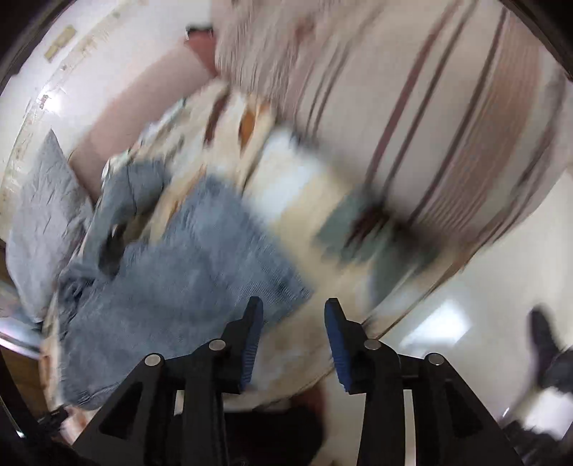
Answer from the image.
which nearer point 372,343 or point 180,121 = point 372,343
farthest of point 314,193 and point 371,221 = point 314,193
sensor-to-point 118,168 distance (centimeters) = 50
